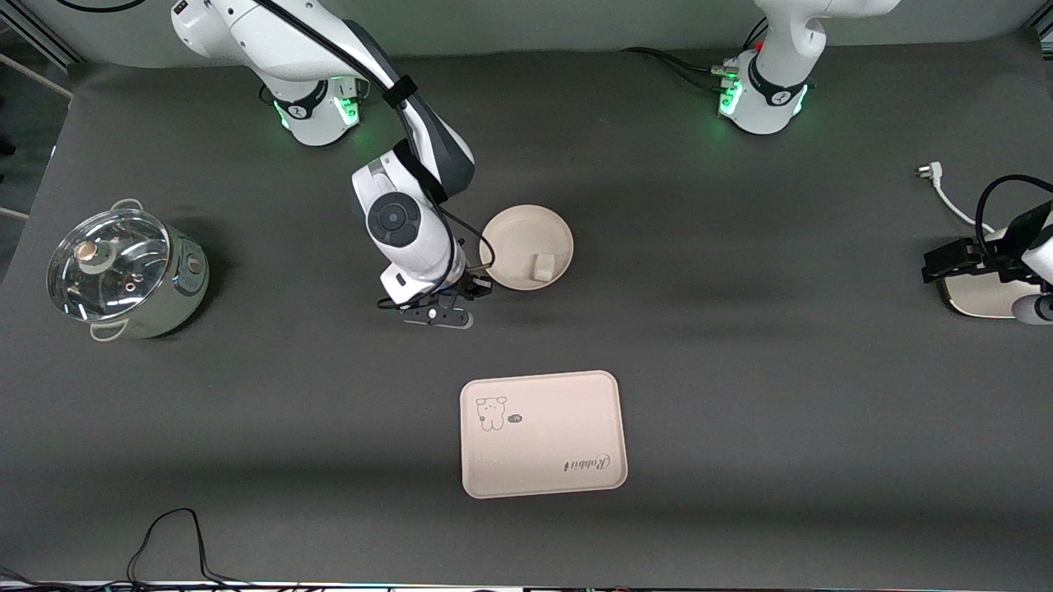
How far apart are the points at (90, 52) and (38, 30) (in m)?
0.103
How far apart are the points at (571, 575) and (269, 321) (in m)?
0.773
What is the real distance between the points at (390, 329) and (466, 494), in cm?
36.1
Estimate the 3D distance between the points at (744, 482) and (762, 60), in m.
0.830
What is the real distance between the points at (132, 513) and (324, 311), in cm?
50.1
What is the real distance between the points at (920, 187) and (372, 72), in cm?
115.6
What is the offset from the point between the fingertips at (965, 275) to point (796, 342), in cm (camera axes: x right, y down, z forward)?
-1.6, 11.6, 38.5
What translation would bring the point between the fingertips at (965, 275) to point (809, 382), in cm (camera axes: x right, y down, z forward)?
-0.6, 19.1, 35.8
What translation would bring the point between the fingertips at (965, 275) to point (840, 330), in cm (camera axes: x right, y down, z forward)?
7.2, 9.4, 38.9
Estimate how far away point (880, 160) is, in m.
1.190
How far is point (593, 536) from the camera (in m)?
0.952
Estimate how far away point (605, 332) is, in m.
1.081
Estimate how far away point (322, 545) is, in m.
0.965
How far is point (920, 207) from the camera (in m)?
1.145
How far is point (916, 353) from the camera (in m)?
1.034
